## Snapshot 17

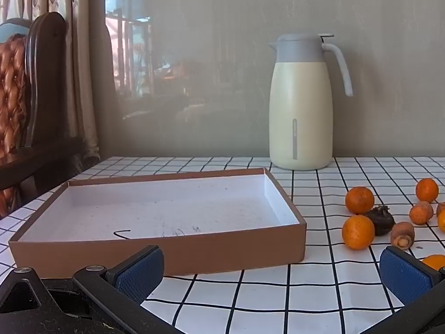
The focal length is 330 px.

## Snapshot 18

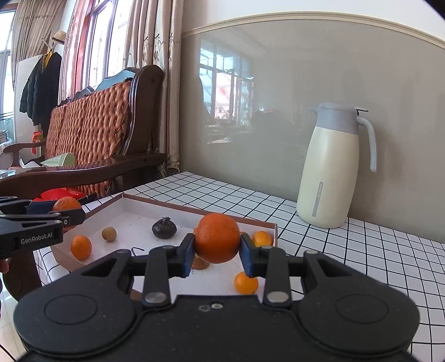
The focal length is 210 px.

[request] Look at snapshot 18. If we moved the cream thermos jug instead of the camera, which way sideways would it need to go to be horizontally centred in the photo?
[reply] left
